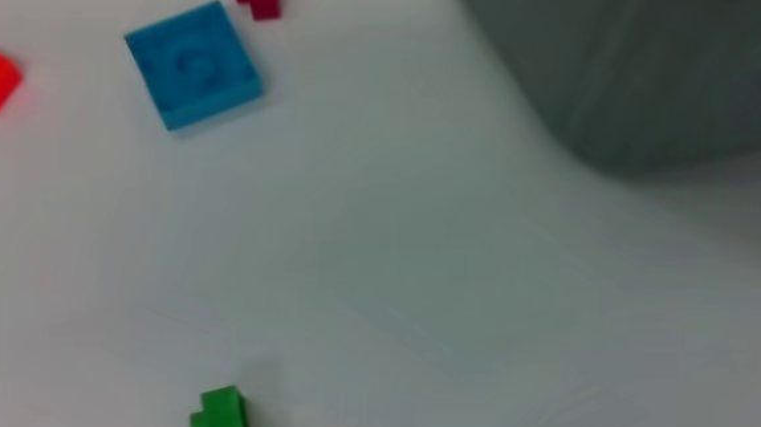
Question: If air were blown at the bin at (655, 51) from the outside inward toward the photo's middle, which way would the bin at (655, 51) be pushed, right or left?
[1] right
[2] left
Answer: 2

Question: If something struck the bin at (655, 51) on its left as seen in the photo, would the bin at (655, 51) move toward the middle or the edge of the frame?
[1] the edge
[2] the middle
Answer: 1

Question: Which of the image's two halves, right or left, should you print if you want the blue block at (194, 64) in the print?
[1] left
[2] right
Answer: 1

